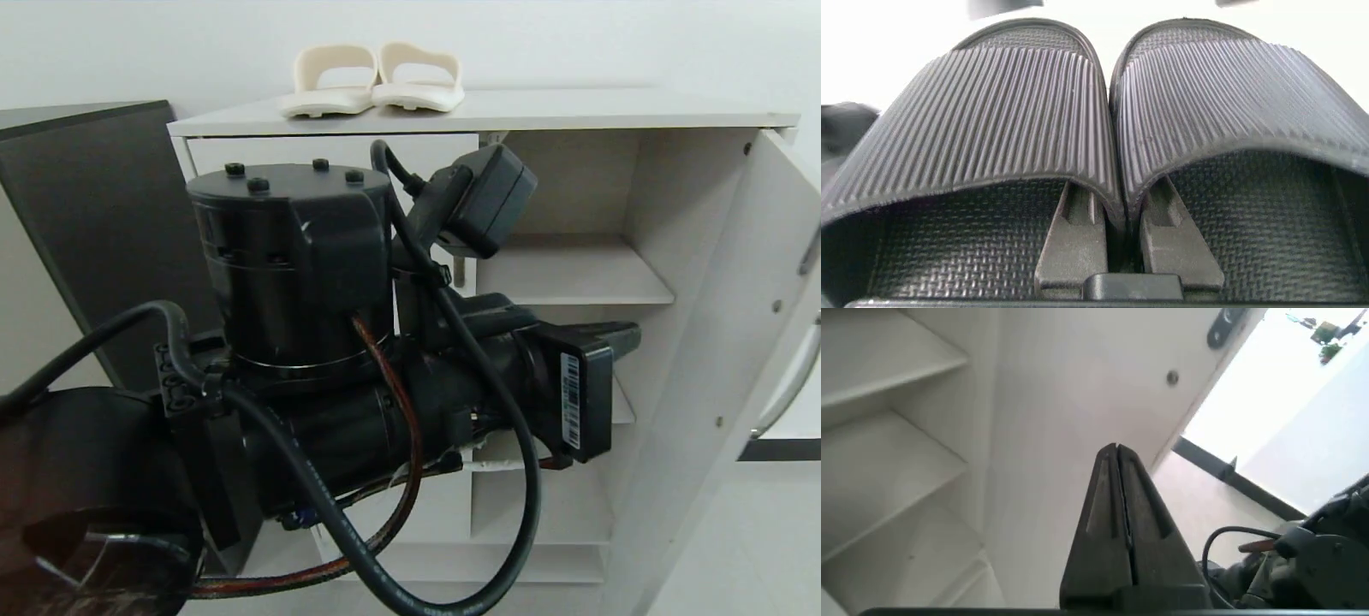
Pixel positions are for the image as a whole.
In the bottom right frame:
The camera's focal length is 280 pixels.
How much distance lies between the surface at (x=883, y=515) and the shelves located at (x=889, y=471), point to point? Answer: Approx. 3.5 inches.
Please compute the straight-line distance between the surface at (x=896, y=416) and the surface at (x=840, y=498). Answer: Approx. 7.8 inches.
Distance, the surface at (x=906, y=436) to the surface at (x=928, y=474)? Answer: Approx. 3.9 inches.
